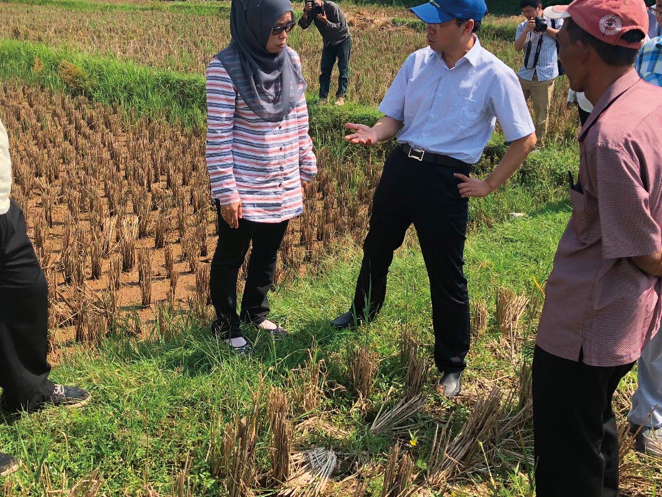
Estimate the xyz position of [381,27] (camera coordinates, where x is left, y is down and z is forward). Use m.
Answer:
(-1.46, -6.36, 19.92)

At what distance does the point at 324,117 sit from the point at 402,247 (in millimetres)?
3313

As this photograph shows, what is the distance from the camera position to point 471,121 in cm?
312

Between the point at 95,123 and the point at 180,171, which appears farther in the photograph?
the point at 95,123

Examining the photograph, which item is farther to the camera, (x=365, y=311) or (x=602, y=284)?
(x=365, y=311)

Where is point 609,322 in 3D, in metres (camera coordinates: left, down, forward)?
(-0.76, 0.20, 1.93)

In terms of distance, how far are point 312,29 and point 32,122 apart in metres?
12.1

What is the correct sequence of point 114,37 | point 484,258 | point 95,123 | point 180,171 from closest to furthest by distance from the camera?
point 484,258
point 180,171
point 95,123
point 114,37

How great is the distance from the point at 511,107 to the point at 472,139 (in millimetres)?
220

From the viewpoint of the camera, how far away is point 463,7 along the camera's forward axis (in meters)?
2.96

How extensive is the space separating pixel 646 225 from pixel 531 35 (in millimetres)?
6057

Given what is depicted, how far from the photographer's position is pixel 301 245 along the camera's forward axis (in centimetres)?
550

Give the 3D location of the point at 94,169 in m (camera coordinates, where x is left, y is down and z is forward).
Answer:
(2.33, -0.77, 6.79)

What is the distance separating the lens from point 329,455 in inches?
110

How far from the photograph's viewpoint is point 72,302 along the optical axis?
13.8ft

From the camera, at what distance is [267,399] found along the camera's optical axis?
2.96 meters

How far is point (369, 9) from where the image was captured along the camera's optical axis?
24.8 metres

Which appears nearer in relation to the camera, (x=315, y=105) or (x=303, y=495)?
(x=303, y=495)

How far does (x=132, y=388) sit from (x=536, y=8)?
20.7 ft

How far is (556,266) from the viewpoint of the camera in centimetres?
205

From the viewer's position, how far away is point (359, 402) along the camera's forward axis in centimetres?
318

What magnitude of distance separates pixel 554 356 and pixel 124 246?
11.9ft

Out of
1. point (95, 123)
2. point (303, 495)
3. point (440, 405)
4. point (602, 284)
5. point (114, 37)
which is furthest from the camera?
point (114, 37)
